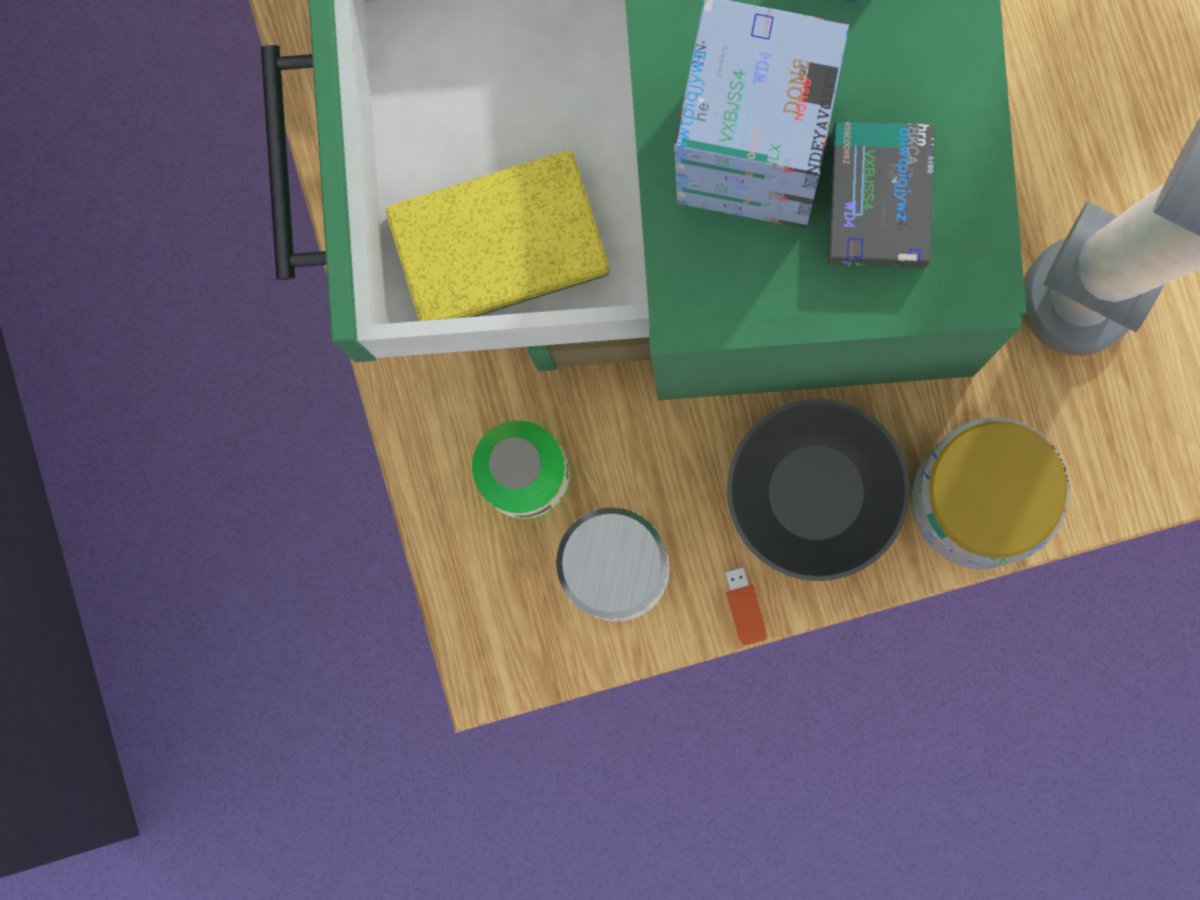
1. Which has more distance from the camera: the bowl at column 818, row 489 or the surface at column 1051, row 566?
The surface at column 1051, row 566.
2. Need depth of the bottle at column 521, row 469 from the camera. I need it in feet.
6.2 feet.
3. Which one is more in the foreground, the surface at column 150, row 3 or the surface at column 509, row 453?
The surface at column 509, row 453.
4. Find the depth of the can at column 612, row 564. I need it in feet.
6.2 feet.
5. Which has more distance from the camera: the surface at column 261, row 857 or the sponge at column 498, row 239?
The surface at column 261, row 857.
